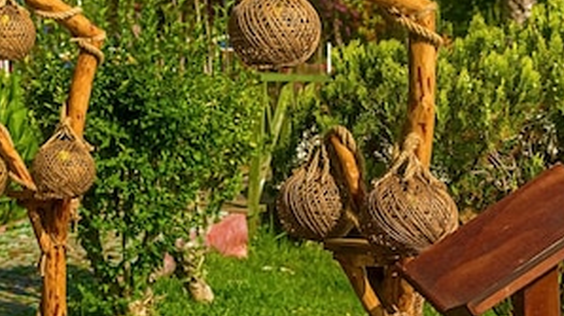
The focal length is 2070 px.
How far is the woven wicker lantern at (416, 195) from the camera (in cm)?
570.7
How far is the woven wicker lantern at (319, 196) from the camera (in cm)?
610.2
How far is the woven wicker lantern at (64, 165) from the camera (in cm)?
795.9
